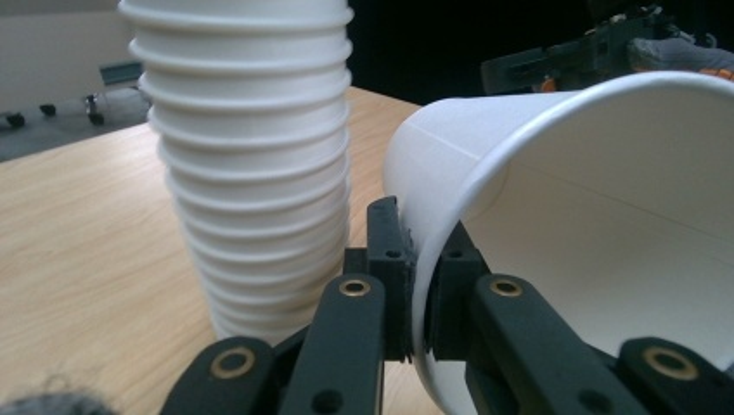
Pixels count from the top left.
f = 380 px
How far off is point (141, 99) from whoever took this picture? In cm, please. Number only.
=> 211.6
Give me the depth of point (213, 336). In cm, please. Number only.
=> 23.1
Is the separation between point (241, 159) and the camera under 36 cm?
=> yes
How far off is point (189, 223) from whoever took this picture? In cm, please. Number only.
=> 17.1
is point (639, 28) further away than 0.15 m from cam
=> yes
